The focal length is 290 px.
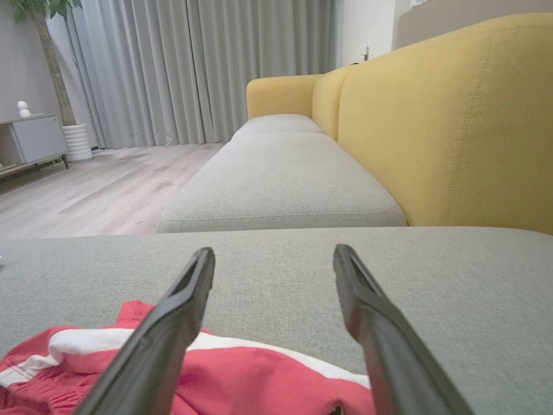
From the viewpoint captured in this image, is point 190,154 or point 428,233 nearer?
point 428,233

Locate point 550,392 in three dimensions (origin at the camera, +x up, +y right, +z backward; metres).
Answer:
(-0.127, 0.189, -0.187)

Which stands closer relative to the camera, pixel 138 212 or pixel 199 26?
pixel 138 212

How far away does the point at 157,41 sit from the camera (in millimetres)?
3349

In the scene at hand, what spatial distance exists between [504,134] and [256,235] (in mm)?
443

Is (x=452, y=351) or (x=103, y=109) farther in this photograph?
(x=103, y=109)

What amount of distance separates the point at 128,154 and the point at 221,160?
2.667m

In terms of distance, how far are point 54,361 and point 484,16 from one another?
125.1 centimetres

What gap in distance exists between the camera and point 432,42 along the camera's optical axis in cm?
68.6

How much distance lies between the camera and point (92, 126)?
3.625 meters

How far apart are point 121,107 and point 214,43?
133.1 cm

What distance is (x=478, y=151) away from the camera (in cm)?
51.6

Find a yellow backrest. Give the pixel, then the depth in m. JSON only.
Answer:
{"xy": [471, 126], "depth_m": 0.511}

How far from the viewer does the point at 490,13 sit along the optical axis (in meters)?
0.875

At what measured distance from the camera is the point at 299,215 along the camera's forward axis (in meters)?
0.615

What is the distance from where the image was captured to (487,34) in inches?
19.61

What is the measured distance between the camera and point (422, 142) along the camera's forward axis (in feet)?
2.052

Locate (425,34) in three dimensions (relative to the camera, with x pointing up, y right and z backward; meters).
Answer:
(0.730, 0.631, -1.301)
